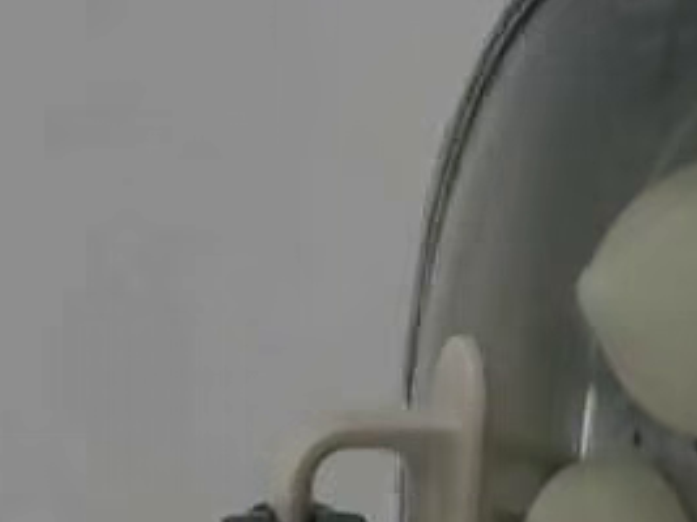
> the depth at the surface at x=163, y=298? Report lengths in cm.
49.1 cm
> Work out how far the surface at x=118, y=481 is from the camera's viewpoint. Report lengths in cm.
47.7 cm
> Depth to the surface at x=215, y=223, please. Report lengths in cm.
49.5 cm
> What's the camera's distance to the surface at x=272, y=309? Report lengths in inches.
19.6 in
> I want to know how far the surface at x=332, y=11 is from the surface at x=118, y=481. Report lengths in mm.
296 mm
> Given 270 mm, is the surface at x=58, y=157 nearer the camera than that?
No
